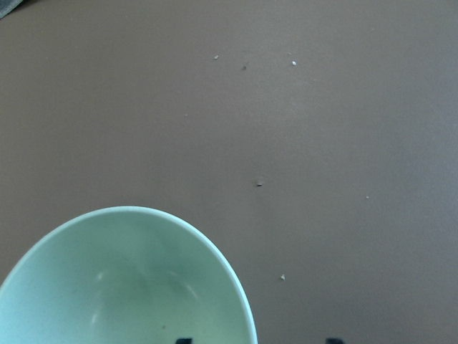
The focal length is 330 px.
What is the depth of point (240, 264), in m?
0.201
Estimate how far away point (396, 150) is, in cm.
20.8
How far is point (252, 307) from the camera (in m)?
0.192
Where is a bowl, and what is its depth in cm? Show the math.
Position in the image: (107, 287)
Edges: (8, 275), (236, 275)
Apparent size = 236 - 8 = 228 px
Physical size ≈ 12.6 cm
Depth = focal length * physical size / apparent size = 330 * 12.6 / 228 = 18.2 cm
